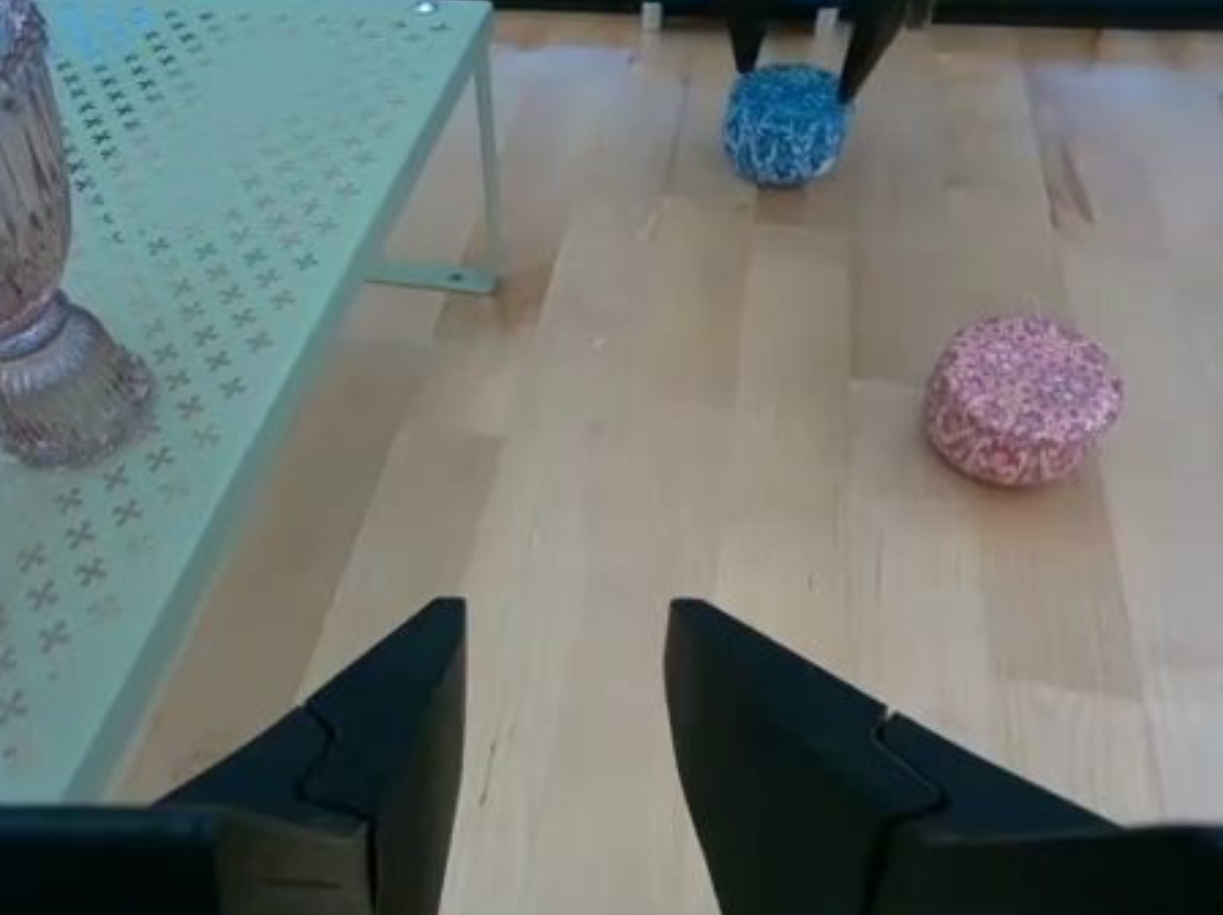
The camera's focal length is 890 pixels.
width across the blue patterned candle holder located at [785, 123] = 6.0 cm.
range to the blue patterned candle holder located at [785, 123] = 44.0 cm.
